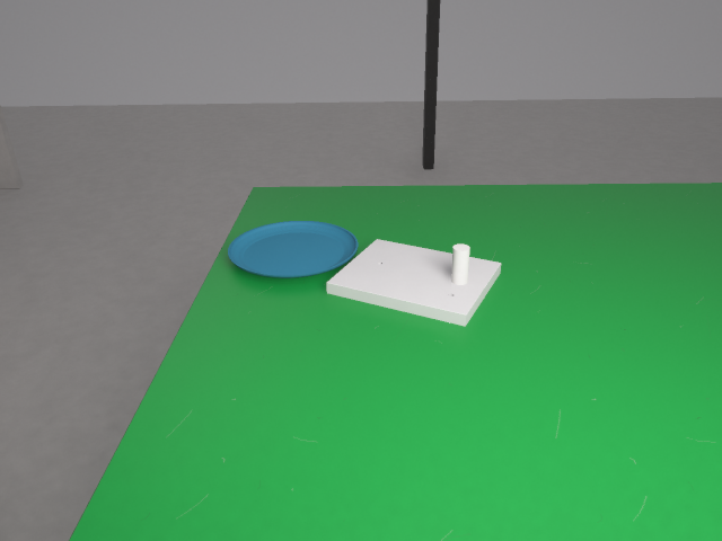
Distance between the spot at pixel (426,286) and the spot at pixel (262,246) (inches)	11
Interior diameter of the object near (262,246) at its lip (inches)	7
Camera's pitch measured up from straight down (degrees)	63
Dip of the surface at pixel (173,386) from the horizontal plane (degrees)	0
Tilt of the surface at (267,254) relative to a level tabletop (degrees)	0
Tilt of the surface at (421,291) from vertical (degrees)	90
